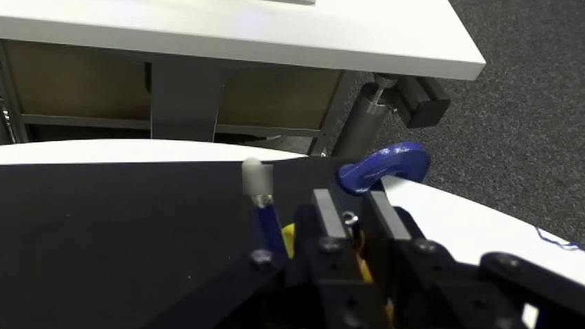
Work out how far point x=96, y=298 is from the camera's viewpoint. In cm, please.
Answer:
~28.0 centimeters.
Which of these two is further from the camera: point x=139, y=181, point x=103, y=44?
Answer:
Point x=103, y=44.
quick q: point x=285, y=121 farther from cam than point x=534, y=136? Answer yes or no.
Answer:
No.
between point x=65, y=88 and point x=272, y=23 which is further from camera
Answer:
Point x=65, y=88.
